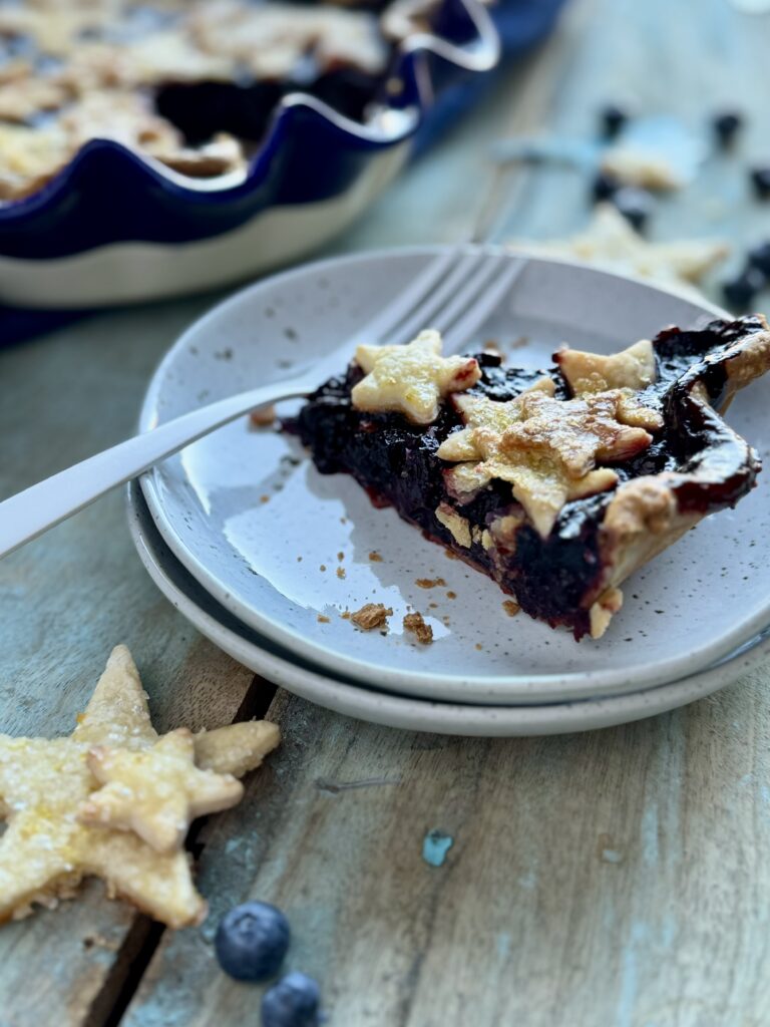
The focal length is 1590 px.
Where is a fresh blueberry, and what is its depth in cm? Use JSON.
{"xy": [252, 941], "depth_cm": 29.3}
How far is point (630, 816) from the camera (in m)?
0.323
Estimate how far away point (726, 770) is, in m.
0.333
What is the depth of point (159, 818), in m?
0.300
